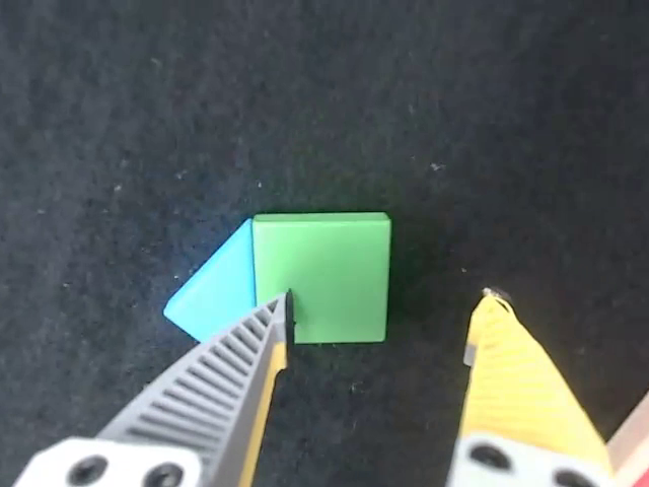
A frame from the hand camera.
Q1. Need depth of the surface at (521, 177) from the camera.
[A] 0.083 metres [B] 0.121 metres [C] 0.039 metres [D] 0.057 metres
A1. B

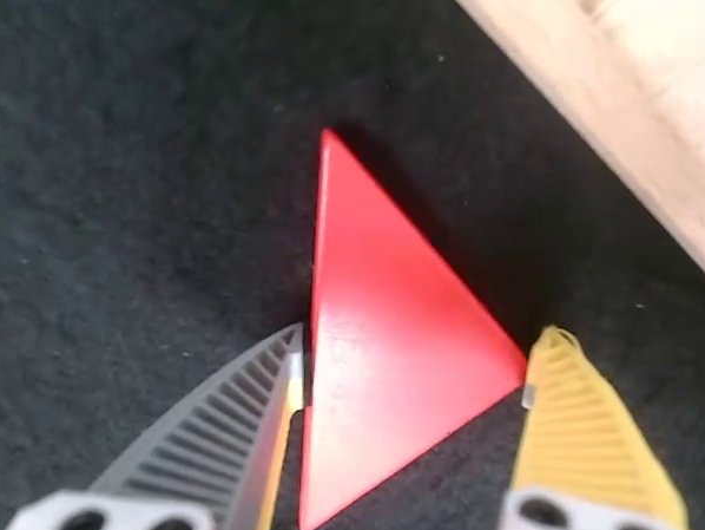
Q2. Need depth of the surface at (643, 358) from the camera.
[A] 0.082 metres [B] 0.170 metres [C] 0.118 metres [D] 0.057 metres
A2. C

